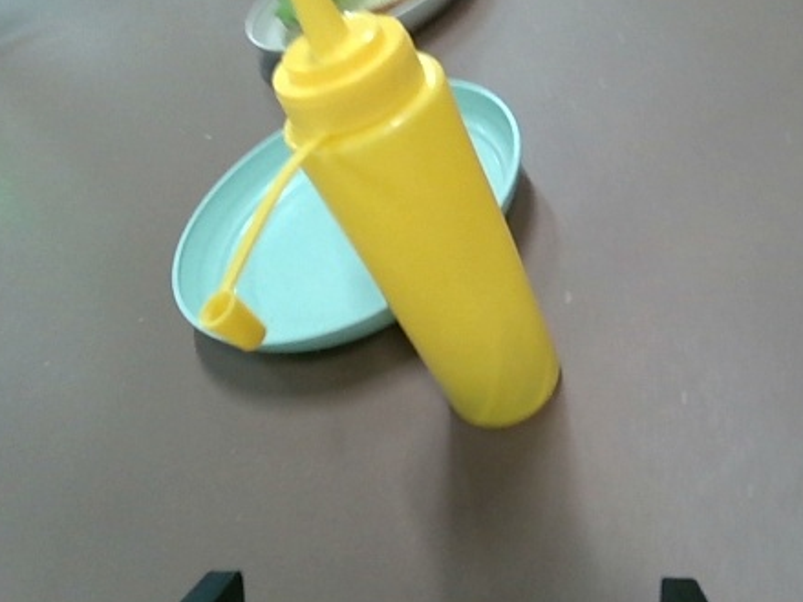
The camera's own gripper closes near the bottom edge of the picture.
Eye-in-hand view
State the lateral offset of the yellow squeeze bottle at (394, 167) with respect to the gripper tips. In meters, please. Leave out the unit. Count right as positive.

-0.018

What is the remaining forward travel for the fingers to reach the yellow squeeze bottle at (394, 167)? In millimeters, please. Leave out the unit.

33

